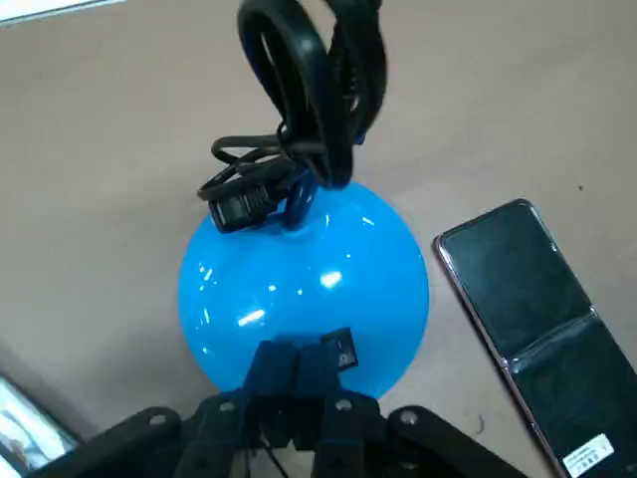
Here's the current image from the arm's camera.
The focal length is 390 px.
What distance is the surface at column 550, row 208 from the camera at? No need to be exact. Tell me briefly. Maybe 26 cm.
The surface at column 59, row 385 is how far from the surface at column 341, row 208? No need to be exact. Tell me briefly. Approximately 17 cm.
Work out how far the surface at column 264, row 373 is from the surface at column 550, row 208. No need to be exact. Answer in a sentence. They're about 23 cm apart.
